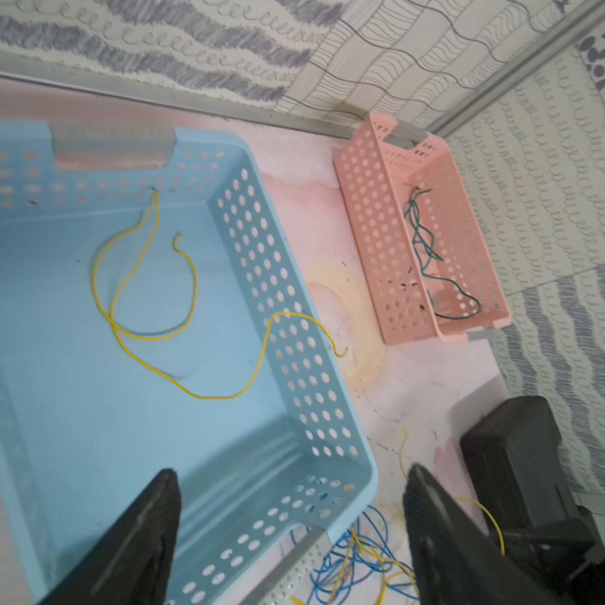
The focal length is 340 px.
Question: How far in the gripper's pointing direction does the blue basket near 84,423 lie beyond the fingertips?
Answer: Around 109 millimetres

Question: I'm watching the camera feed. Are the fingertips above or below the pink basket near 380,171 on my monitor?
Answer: Below

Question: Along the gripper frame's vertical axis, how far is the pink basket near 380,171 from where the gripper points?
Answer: Up by 24 millimetres

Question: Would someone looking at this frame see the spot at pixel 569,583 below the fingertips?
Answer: Yes

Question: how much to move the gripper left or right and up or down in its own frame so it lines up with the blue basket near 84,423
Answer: Left by 142 millimetres / down by 92 millimetres

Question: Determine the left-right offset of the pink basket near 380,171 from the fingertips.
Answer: Right by 113 millimetres

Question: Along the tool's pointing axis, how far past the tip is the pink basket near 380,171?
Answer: Around 386 millimetres

